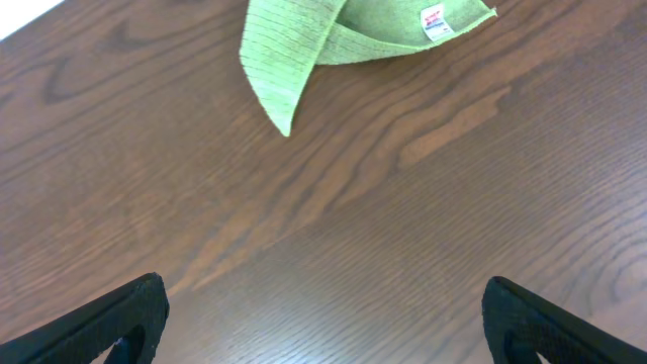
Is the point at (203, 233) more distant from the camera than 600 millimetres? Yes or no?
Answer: no
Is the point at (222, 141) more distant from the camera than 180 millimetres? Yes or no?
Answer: yes
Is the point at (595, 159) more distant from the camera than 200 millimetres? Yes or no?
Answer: yes
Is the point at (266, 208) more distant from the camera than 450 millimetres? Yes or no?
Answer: no
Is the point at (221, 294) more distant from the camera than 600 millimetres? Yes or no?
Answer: no
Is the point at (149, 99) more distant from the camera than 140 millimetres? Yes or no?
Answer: yes
